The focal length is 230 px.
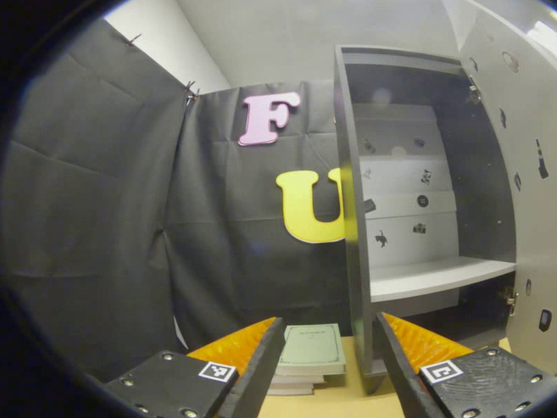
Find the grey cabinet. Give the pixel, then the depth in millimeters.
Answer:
(414,183), 649 millimeters

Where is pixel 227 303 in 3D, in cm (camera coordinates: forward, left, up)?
(89.0, 24.5, -46.6)

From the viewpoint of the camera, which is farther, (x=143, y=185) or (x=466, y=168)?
(x=143, y=185)

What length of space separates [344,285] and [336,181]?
1.630 ft

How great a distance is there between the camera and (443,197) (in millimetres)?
612

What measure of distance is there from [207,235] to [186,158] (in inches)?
18.40

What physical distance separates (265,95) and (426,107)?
863 millimetres

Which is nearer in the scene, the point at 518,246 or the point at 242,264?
the point at 518,246

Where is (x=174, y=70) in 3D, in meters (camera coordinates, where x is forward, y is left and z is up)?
(1.352, 0.954, 1.252)

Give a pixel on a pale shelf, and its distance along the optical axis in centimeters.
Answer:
[436,275], 39.1 centimeters

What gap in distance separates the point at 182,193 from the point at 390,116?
98.4 cm

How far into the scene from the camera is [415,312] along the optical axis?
0.553m

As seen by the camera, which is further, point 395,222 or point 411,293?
point 395,222

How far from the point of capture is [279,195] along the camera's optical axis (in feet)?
3.091

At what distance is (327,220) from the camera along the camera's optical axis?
890mm

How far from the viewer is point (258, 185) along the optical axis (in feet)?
3.185

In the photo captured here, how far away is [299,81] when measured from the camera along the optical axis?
3.735 ft

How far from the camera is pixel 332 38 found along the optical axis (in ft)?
5.282

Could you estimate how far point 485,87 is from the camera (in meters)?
0.302
